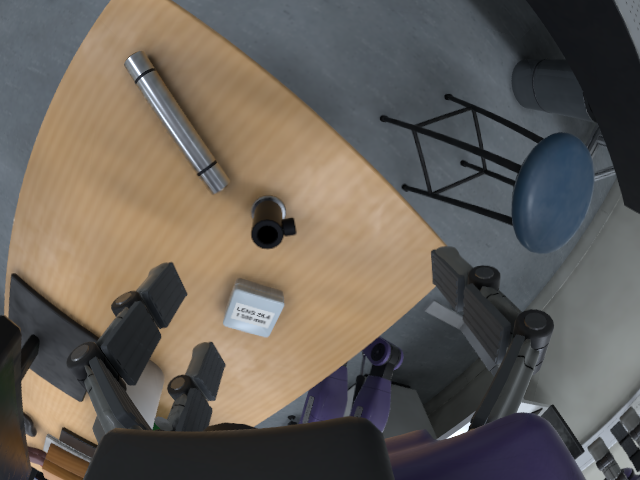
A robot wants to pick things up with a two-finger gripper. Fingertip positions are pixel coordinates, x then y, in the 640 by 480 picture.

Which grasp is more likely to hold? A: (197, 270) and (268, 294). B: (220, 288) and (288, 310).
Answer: B

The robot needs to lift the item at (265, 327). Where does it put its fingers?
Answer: [[219, 295], [285, 314]]

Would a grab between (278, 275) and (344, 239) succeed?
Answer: No

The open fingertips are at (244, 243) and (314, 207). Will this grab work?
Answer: Yes

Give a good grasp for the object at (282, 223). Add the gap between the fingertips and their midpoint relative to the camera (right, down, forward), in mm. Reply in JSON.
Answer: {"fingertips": [[263, 251], [277, 183]], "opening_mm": 63, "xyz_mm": [-42, -17, 247]}

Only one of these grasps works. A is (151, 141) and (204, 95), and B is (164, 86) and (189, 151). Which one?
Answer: A

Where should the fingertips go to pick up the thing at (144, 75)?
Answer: [[159, 135], [197, 106]]

